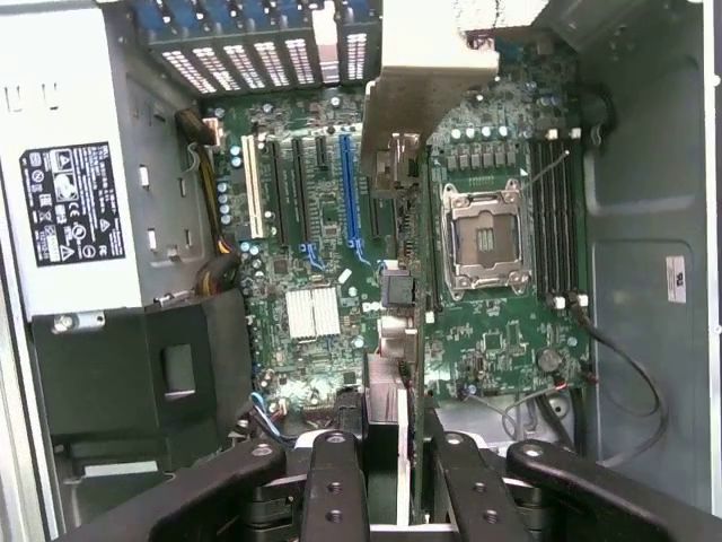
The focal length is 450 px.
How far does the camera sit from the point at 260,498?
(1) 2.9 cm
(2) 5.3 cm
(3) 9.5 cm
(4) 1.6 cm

(3)

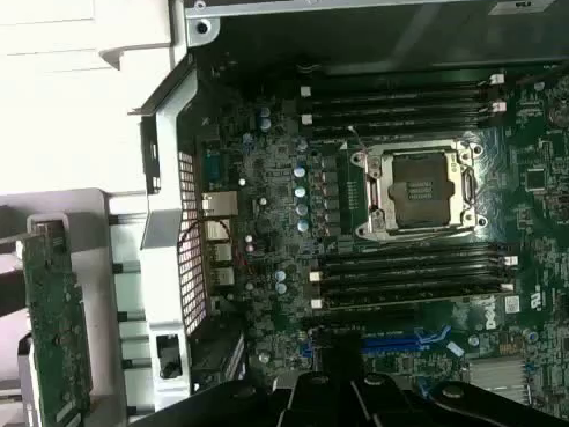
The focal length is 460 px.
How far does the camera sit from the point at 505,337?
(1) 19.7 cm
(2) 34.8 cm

(2)

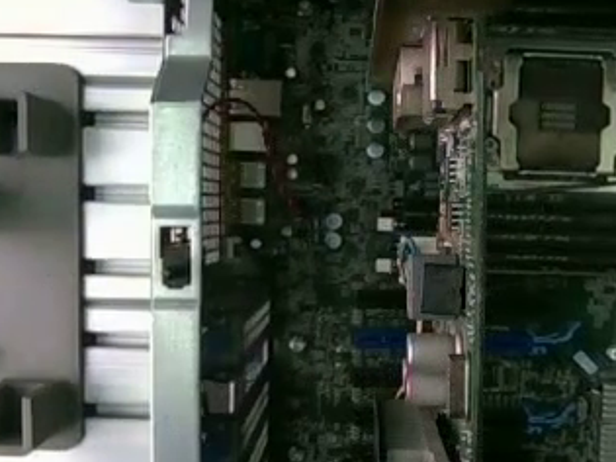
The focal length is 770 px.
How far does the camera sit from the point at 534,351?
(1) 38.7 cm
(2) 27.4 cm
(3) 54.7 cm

(1)

